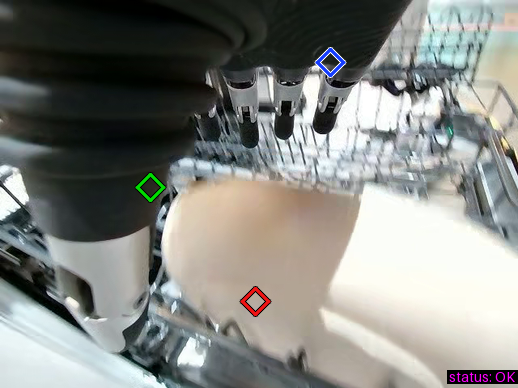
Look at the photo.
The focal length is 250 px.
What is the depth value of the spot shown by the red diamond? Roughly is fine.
101mm
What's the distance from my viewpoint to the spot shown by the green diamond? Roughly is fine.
75mm
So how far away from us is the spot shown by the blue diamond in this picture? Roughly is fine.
88mm
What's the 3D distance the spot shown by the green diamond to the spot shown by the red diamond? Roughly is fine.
60mm
